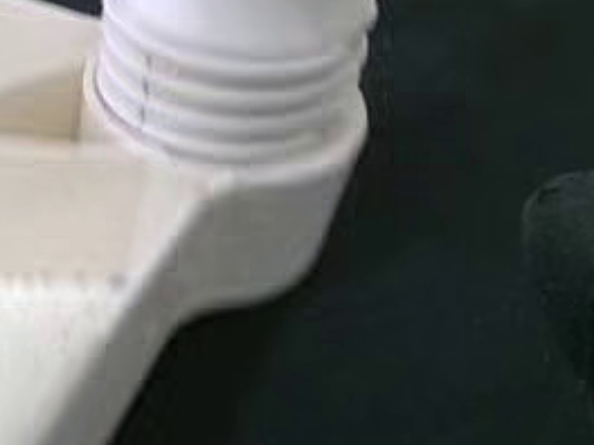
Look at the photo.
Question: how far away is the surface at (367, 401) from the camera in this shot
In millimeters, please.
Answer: About 234 millimeters.

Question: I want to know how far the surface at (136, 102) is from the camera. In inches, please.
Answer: Roughly 7.6 inches.

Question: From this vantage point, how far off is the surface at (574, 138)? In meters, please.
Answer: It's 0.338 meters away.

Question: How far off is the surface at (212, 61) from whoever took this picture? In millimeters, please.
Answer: 184 millimeters or so.

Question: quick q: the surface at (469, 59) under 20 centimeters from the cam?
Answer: Nope.

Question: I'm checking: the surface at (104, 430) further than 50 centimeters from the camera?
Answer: Nope.

